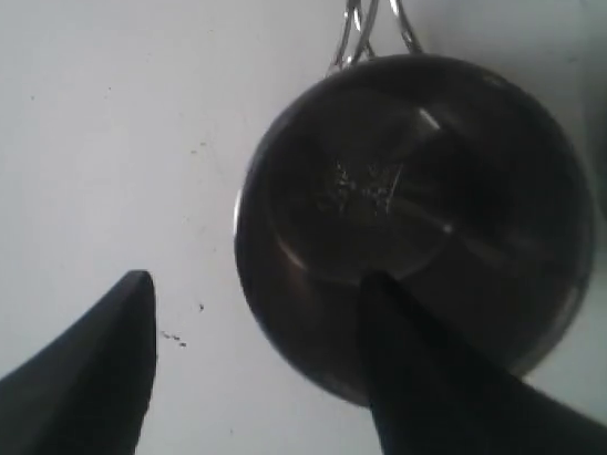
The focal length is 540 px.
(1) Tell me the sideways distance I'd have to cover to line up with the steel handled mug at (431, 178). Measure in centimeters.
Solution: 6.2 cm to the right
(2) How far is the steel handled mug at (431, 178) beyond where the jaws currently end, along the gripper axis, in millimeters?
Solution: about 78 mm
